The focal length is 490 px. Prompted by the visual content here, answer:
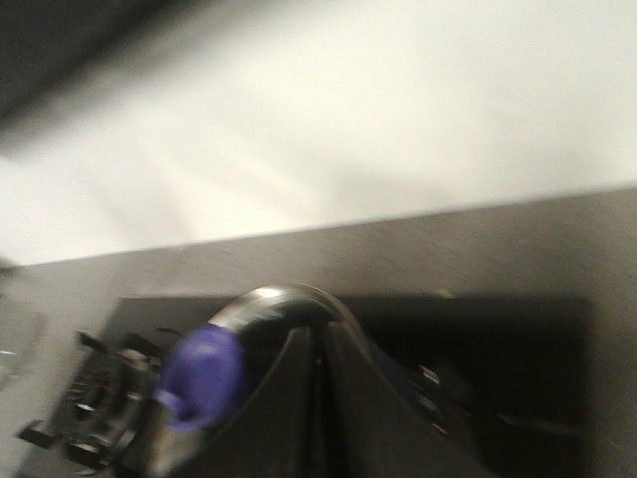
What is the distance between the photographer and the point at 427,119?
0.43 metres

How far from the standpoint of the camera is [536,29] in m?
0.35

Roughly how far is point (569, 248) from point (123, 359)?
1.856 ft

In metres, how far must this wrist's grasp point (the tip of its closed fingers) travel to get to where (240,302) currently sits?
0.27

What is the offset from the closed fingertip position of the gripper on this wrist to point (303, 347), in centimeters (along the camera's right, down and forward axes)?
(-0.5, -0.8, -1.9)

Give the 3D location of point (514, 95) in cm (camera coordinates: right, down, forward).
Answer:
(15.3, -10.7, 39.1)

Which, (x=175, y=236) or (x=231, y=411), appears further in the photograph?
(x=175, y=236)

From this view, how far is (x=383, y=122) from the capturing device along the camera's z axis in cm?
45.4

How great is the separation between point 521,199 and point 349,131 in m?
0.18

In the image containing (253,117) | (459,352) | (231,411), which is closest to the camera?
(231,411)

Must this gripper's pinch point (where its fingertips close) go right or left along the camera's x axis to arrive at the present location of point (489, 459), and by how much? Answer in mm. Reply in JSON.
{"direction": "right", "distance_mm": 115}

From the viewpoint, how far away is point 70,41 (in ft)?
1.36

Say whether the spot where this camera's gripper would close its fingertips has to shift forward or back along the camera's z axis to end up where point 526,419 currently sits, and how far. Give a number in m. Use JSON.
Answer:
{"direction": "forward", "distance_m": 0.227}

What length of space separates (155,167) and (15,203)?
1.301ft

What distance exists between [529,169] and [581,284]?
0.12 meters

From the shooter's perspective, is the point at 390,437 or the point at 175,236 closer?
the point at 390,437

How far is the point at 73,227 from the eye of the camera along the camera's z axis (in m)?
0.86

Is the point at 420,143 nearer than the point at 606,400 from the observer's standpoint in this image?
No

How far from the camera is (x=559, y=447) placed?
321 millimetres

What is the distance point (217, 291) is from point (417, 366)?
0.35 meters

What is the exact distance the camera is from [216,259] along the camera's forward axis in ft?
2.41

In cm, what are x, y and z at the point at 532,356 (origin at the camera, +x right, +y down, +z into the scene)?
(15.8, 9.6, 36.9)

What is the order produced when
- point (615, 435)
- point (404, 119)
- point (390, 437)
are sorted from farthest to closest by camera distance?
point (404, 119)
point (615, 435)
point (390, 437)

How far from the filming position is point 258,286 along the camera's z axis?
2.076ft

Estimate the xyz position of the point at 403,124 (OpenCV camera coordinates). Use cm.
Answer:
(7.5, -9.5, 44.9)

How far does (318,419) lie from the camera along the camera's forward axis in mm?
91

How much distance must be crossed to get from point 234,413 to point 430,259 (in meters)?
0.28
